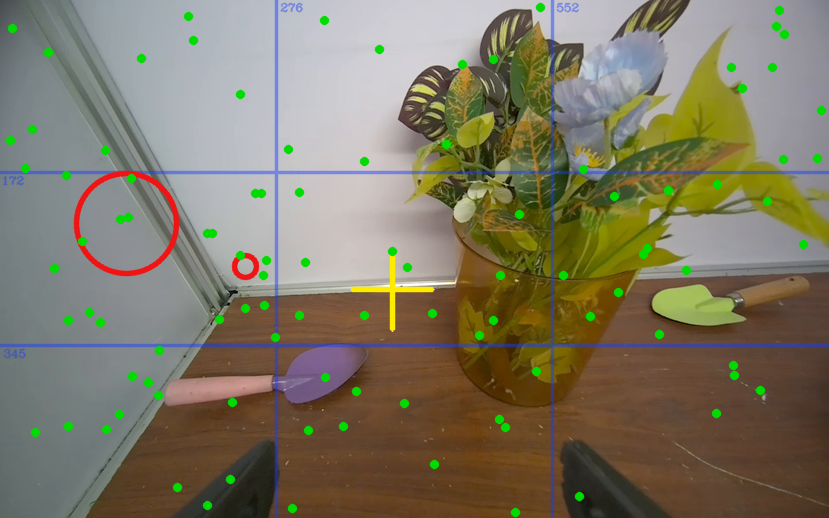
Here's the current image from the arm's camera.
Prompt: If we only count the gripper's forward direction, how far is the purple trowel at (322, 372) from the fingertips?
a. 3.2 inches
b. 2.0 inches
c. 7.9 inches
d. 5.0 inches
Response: c. 7.9 inches

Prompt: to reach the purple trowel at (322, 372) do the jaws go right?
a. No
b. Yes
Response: a. No

